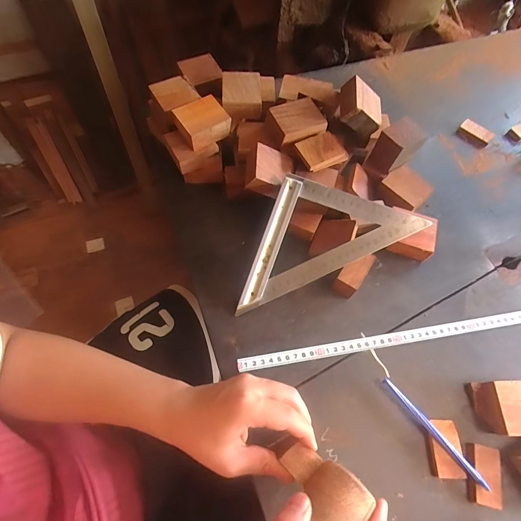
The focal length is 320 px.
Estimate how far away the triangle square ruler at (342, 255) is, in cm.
40.5
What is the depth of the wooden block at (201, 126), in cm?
44.0
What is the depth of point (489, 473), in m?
0.333
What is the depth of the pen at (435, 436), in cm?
35.1
